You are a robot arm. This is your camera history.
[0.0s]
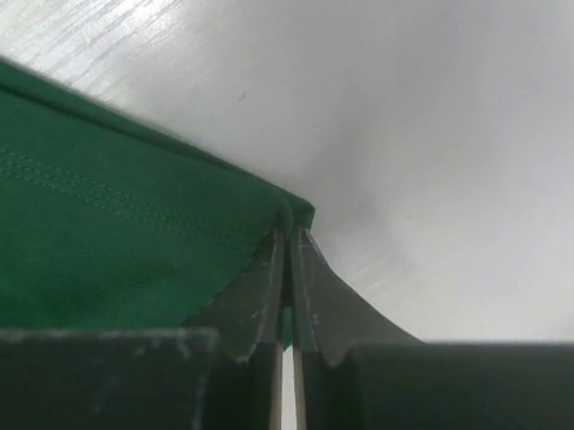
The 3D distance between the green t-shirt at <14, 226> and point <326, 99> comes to 3in.
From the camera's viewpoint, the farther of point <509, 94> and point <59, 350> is point <509, 94>.
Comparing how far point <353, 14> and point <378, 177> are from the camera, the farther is point <378, 177>.
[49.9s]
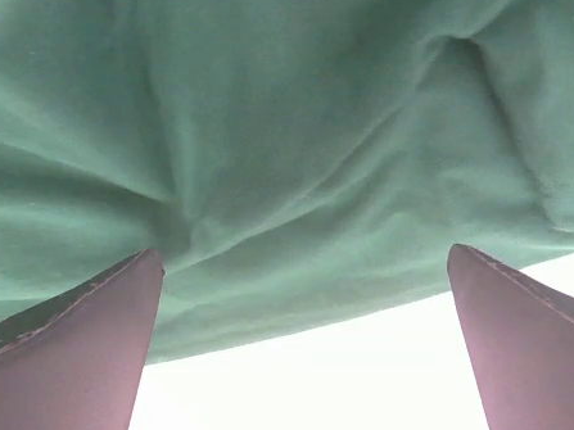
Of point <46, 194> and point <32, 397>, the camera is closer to point <32, 397>.
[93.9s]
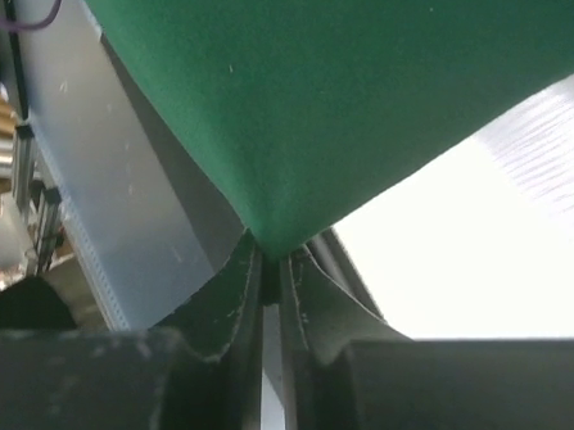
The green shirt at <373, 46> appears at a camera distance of 5in.
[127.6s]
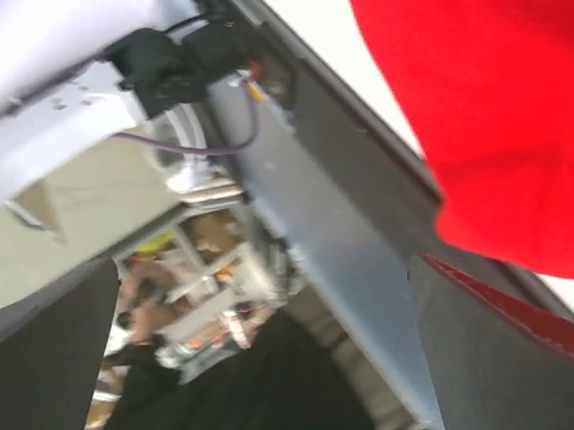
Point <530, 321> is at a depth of 4in.
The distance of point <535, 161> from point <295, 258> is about 34in.
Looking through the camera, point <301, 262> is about 41in away.
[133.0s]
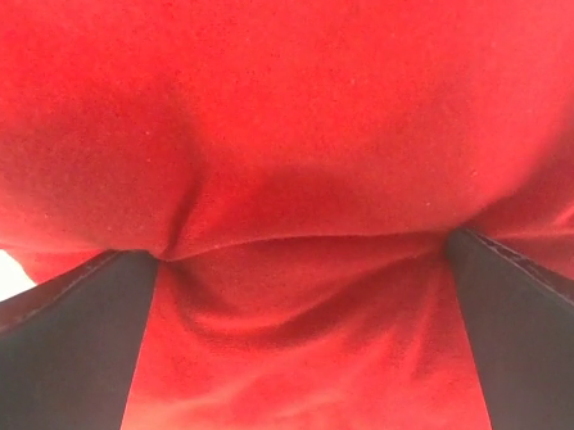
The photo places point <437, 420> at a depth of 6in.
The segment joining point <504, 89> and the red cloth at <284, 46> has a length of 2in.
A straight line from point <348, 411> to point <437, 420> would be 1in long.
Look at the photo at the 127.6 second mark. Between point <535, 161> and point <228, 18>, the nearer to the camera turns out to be point <535, 161>.
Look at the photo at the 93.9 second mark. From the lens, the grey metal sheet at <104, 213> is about 26in away.
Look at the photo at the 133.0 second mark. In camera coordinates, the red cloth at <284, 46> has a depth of 4in.
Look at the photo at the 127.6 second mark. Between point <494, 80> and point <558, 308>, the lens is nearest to point <494, 80>.
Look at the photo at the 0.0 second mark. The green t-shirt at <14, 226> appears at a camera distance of 5in.
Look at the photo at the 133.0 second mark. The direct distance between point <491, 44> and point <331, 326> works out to 3in.
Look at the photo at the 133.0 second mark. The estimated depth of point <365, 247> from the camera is 5in.
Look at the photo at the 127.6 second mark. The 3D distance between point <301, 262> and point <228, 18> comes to 23in.
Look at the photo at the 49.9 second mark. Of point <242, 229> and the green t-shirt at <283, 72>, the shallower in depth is the green t-shirt at <283, 72>.
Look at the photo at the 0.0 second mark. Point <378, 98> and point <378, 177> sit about 1in from each other.
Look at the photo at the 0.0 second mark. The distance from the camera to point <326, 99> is 5in.
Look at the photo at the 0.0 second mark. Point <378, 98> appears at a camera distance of 5in.
